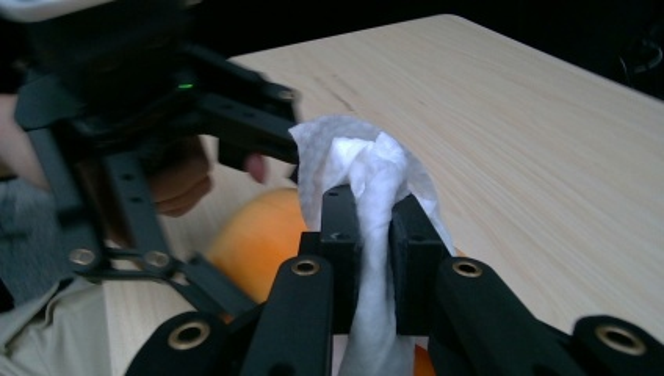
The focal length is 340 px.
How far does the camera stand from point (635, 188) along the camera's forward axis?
298 millimetres

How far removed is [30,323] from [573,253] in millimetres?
437

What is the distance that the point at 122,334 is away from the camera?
206 mm

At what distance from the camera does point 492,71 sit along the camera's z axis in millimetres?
459

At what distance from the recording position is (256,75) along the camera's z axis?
0.166 m

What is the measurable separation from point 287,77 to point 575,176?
33.7 centimetres

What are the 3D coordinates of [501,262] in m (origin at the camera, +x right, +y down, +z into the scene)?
(0.122, 0.053, 0.243)

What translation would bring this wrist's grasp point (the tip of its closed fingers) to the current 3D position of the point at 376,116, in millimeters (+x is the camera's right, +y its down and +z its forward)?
(41, -85, 264)

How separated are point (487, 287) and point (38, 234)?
141.1 cm

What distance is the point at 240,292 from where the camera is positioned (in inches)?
3.92

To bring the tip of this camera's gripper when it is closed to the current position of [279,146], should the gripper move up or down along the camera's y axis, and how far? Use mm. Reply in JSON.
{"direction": "up", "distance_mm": 25}

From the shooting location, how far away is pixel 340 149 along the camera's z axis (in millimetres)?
110

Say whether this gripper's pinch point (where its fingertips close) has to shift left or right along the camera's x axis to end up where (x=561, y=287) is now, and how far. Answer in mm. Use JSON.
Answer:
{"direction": "right", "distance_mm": 147}

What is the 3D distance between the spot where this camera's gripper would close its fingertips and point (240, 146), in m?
0.073

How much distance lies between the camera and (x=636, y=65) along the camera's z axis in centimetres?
134.7

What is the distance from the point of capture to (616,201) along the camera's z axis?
28.6 cm

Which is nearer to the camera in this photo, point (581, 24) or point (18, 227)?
point (18, 227)

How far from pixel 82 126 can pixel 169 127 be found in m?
0.031

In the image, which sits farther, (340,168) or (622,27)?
(622,27)

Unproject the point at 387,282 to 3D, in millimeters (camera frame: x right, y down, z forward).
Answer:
(14, 23, 82)

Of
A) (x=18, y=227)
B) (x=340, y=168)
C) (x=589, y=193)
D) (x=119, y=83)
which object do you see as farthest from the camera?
(x=18, y=227)

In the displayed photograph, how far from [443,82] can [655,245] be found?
27.2 cm

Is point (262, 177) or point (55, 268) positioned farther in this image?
point (55, 268)

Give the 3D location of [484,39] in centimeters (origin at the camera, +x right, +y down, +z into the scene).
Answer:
(24.2, -23.4, 53.5)

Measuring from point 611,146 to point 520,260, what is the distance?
0.200m

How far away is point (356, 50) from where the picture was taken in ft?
1.653

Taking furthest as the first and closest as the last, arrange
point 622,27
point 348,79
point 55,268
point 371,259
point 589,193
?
1. point 622,27
2. point 55,268
3. point 348,79
4. point 589,193
5. point 371,259
